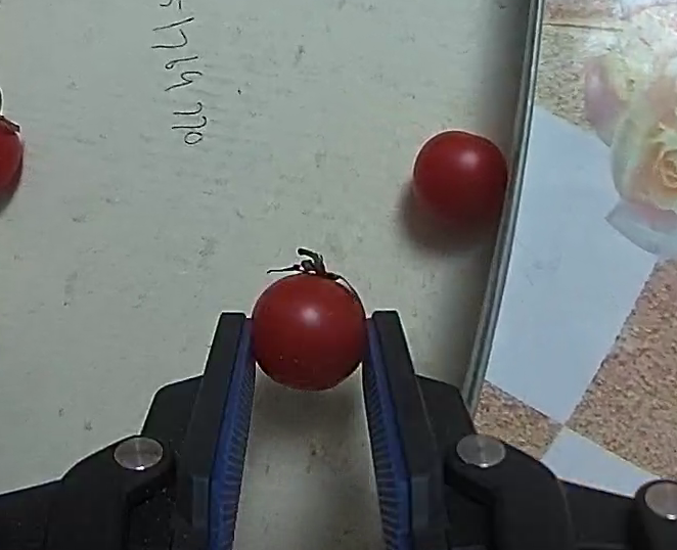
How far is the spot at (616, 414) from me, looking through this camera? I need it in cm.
14.2 cm
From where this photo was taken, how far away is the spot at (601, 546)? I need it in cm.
7.0 cm
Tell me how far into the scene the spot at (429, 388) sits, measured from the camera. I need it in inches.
3.9 in
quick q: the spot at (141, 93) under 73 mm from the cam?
Nope
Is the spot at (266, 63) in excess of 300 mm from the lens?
Nope
